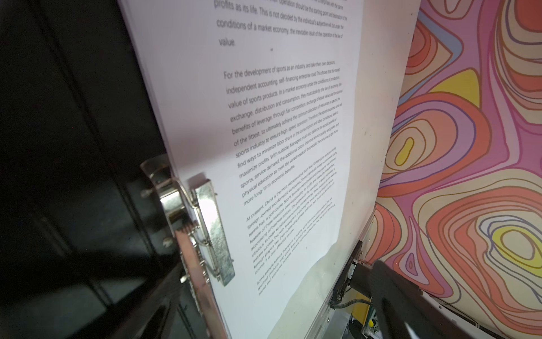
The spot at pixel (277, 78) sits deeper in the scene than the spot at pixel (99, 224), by 5 centimetres.
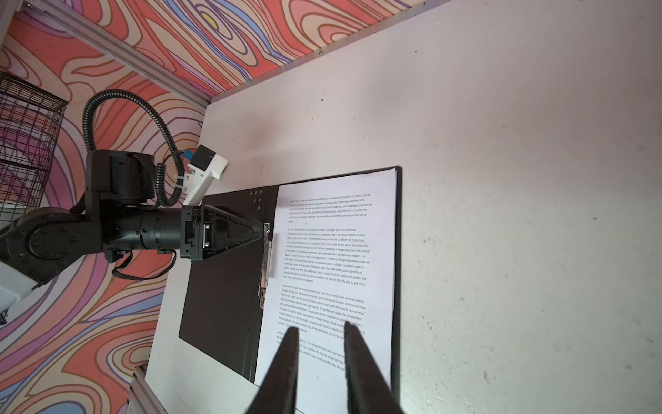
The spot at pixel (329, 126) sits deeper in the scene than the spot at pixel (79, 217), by 10 centimetres.
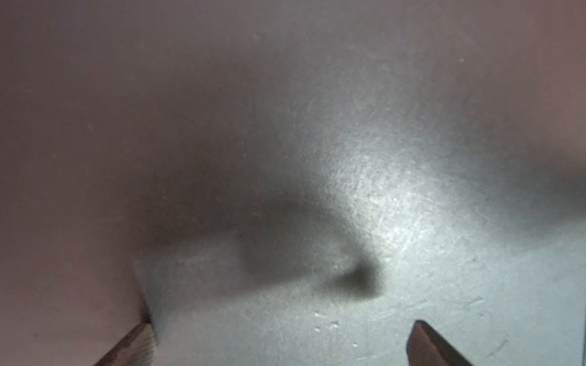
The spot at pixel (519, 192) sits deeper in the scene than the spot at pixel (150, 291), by 2 centimetres.
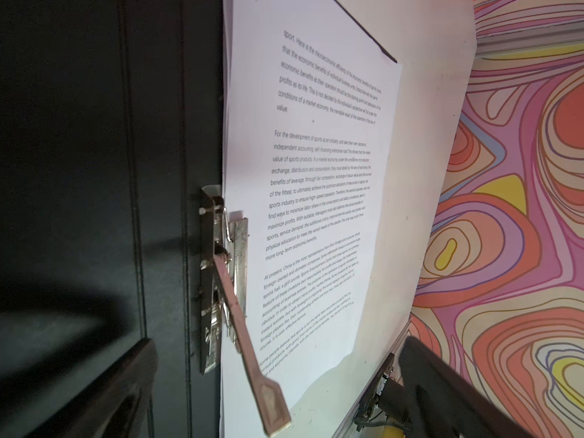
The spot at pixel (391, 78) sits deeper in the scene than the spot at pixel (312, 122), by 9 centimetres.
